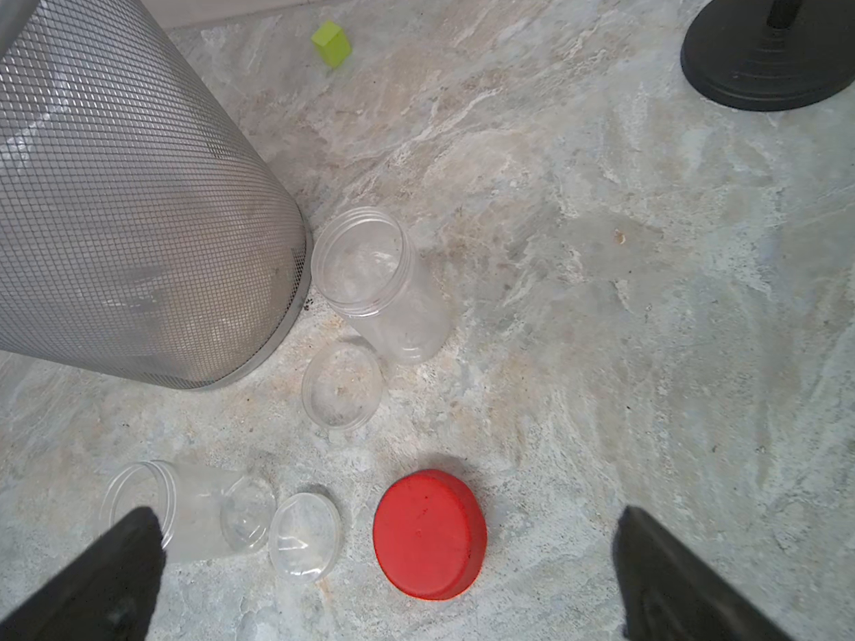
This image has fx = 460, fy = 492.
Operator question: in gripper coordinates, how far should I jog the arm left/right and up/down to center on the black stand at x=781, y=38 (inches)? It's 11.5 in to the right and 3.0 in up.
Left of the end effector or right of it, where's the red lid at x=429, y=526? Right, that's it.
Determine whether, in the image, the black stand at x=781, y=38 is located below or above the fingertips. The black stand at x=781, y=38 appears above the fingertips in the image.
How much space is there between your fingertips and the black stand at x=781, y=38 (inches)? Distance is 17.1 in.
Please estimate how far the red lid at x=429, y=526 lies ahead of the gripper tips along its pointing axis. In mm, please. Roughly 129 mm.
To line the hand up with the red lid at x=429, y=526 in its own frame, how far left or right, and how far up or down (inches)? To center the red lid at x=429, y=526 on the tool axis, the gripper moves 1.2 in to the right and 7.1 in down.
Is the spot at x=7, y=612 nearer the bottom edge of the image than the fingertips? Yes.
